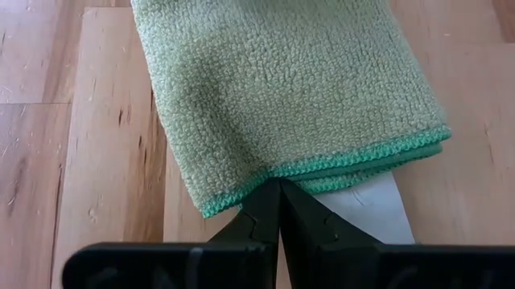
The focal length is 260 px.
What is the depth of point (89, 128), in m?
0.110
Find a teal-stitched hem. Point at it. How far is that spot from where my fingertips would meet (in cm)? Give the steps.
Where the fingertips would meet: pixel (283, 192), depth ≈ 11.0 cm
Teal-stitched hem: pixel (368, 160), depth ≈ 9.8 cm
Forward = object depth − fingertip depth = 9.8 − 11.0 = -1.2 cm
Right of the fingertips ≈ 3.1 cm
Down from the fingertips ≈ -1.4 cm
Total distance = √(forward² + right² + down²) = √((-1.2)² + 3.1² + (-1.4)²) = 3.6 cm
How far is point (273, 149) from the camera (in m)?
0.101
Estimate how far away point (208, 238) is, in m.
0.103
